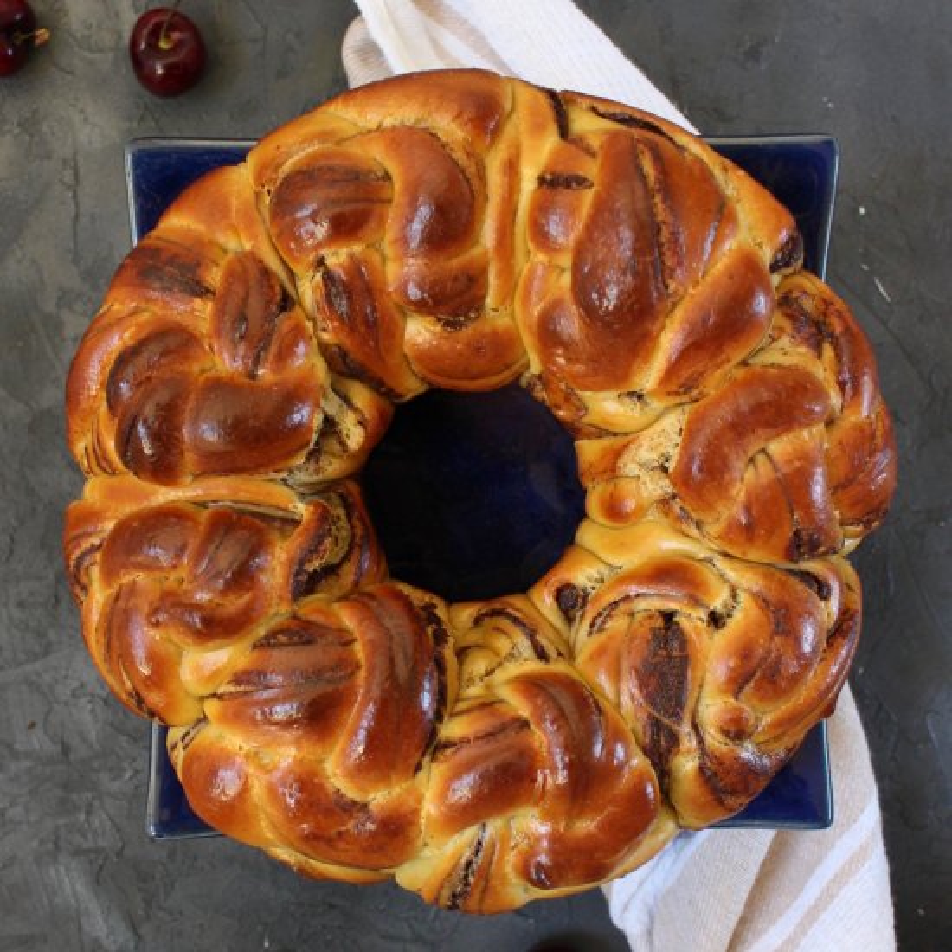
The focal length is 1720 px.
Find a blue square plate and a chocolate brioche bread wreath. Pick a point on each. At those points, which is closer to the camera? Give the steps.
Blue square plate: at (511, 494), depth ≈ 63.7 cm
Chocolate brioche bread wreath: at (473, 307), depth ≈ 54.6 cm
Depths: 54.6 < 63.7
Answer: chocolate brioche bread wreath
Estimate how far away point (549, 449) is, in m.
0.637
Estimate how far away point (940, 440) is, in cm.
72.4
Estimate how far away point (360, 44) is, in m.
0.688
